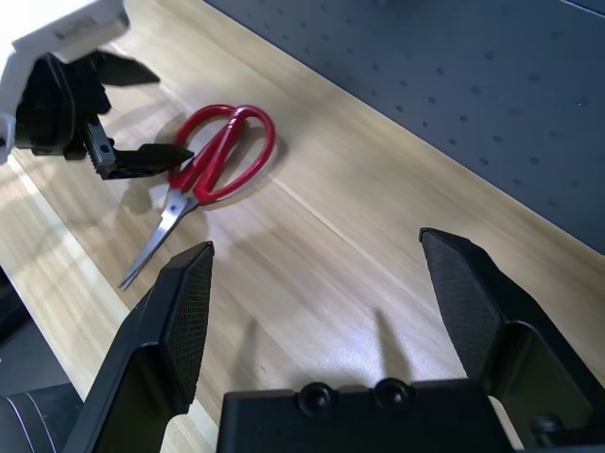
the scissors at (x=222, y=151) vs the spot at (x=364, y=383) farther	the scissors at (x=222, y=151)
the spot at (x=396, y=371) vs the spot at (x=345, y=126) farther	the spot at (x=345, y=126)
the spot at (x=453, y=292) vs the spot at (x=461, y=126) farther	the spot at (x=461, y=126)
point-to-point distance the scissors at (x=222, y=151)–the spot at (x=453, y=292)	8.4 inches
